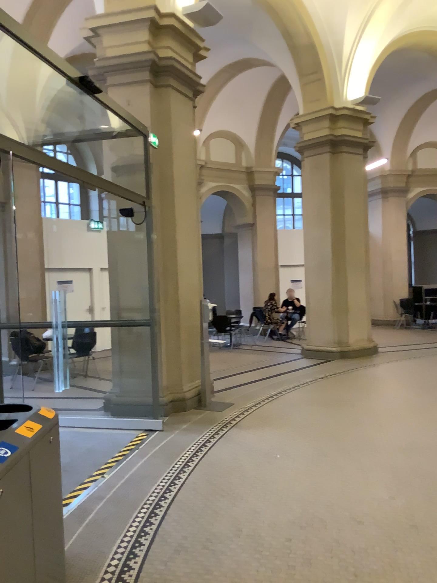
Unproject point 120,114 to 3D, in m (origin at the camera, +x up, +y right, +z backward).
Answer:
(1.69, -0.95, -4.65)

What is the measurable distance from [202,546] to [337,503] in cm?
103

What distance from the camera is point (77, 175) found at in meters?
3.89

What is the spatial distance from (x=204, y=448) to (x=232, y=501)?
1.10 metres

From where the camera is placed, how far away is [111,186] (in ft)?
14.8

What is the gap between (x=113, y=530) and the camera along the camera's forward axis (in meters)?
3.05

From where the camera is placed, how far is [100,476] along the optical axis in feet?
12.8

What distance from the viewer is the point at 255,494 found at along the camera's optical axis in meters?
3.49

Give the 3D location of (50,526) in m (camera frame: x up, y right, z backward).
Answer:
(-0.95, -0.68, -1.93)

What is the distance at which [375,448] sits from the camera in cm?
434

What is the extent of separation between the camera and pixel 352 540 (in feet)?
9.40

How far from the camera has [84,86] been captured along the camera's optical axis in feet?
13.0

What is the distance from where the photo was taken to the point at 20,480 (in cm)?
174

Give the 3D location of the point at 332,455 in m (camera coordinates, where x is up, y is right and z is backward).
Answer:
(-1.44, 0.98, -4.20)
